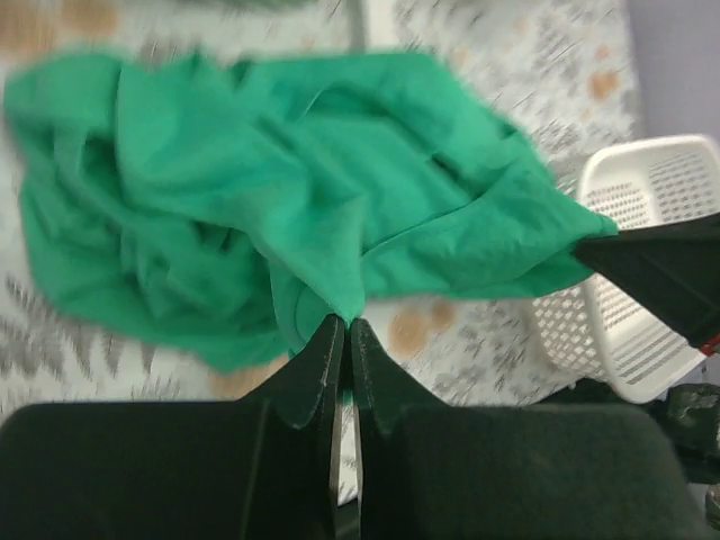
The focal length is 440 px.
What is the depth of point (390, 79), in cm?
30.9
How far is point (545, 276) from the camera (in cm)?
30.8
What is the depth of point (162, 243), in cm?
23.7
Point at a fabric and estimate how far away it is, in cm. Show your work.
Position in the image: (210, 208)
Opposite edges: (21, 211), (591, 213)
Size in pixels = √((591 - 21)² + (213 - 211)²) = 570 px
Real size ≈ 33.3 cm
Distance = focal length · real size / size in pixels = 440 · 33.3 / 570 = 25.7 cm
